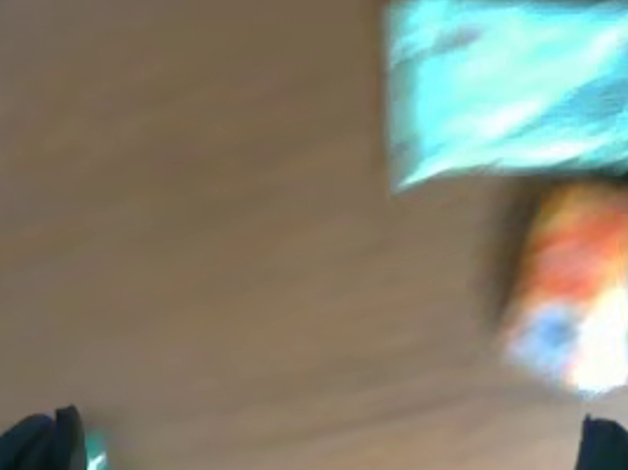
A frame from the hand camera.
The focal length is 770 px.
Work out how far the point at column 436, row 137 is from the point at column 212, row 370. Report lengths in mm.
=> around 153 mm
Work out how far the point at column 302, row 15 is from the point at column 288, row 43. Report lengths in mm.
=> around 15 mm
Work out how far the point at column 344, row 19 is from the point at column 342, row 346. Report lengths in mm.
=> around 153 mm
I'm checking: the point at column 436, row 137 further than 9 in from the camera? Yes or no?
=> yes
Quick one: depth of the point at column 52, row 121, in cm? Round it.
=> around 37 cm
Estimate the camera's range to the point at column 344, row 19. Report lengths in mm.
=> around 352 mm
